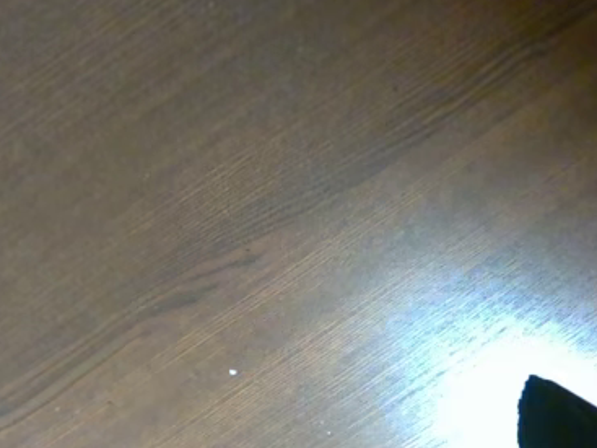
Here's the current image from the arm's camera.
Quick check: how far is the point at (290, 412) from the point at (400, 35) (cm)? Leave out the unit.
28.9

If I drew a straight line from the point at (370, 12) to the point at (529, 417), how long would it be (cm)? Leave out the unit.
35.5

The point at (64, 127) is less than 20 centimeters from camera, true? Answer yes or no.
No

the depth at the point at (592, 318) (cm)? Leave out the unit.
42.8

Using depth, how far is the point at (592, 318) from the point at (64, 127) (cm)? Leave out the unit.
41.7

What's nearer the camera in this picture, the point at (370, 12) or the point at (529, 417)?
point at (529, 417)

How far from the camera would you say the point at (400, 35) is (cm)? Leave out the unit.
39.9

